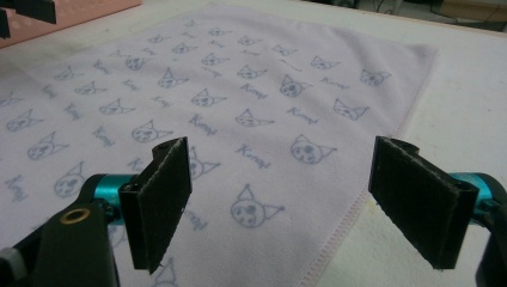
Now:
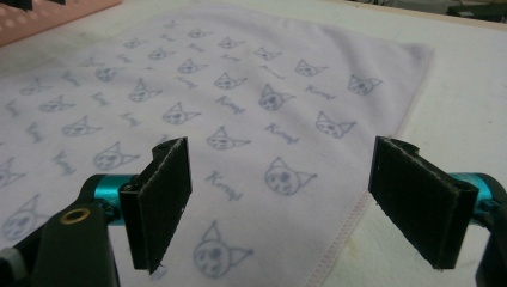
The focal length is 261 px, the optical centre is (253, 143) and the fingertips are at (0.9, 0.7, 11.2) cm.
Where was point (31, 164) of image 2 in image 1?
[73, 137]
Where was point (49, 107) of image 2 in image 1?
[83, 90]
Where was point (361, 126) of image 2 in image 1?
[373, 110]
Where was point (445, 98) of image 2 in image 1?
[448, 90]
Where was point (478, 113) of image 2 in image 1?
[478, 102]
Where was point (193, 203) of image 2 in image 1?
[226, 170]
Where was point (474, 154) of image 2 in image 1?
[475, 136]
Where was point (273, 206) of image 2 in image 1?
[299, 172]
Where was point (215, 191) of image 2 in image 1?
[246, 161]
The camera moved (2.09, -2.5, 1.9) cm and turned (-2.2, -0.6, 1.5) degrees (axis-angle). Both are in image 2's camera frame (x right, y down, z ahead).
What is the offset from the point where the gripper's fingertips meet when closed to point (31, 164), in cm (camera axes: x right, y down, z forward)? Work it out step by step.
Same point in image 1: (73, 137)
Lens distortion: small
Corrected for the turn = (73, 137) rotated by (2.2, 0.6, -1.5) degrees = (77, 132)
Parallax in x = 77 - 31 = 46 px
Pixels from centre = 77 - 253 = -176 px
Depth = (focal length * move right - pixels from centre * move ahead) / parallax = (261 * 2.09 - (-176) * 1.9) / 46 = (545.49 - (-334.4)) / 46 = 879.89 / 46 = 19.1 cm
Right of the camera ≈ -16.4 cm
Down from the camera ≈ 1.6 cm
Offset = (right, down, depth) - fingertips = (-16.4, 1.6, 19.1) - (0.9, 0.7, 11.2) = (-17.3, 0.9, 7.9) cm
Between the fingers? no
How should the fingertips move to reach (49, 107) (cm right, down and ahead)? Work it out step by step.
Same point in image 1: (83, 90)
Lens distortion: small
Corrected for the turn = (83, 90) rotated by (2.2, 0.6, -1.5) degrees = (84, 84)
Parallax in x = 84 - 49 = 35 px
Pixels from centre = 84 - 253 = -169 px
Depth = (focal length * move right - pixels from centre * move ahead) / parallax = (261 * 2.09 - (-169) * 1.9) / 35 = (545.49 - (-321.1)) / 35 = 866.59 / 35 = 24.8 cm
Right of the camera ≈ -19.6 cm
Down from the camera ≈ -3.5 cm
Offset = (right, down, depth) - fingertips = (-19.6, -3.5, 24.8) - (0.9, 0.7, 11.2) = (-20.5, -4.2, 13.6) cm
Between the fingers? no
